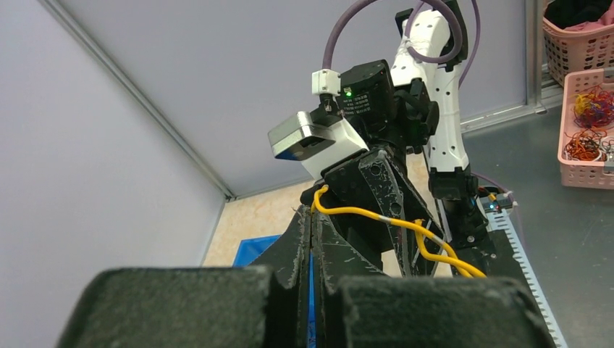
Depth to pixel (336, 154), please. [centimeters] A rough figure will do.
Along the camera's viewing axis, pixel (336, 154) is 26 cm out.

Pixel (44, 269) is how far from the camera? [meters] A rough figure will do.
Pixel (44, 269) sits 0.63 m from the camera.

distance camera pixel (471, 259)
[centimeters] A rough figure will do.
Relative to the camera, pixel (471, 259) sits at a depth of 62 cm.

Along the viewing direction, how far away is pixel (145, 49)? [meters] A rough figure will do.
Pixel (145, 49) is at a depth of 0.84 m.

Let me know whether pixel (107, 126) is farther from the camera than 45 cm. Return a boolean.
True

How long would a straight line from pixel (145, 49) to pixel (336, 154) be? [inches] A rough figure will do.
Measured point to point, pixel (145, 49) and pixel (336, 154) are 32 in apart.

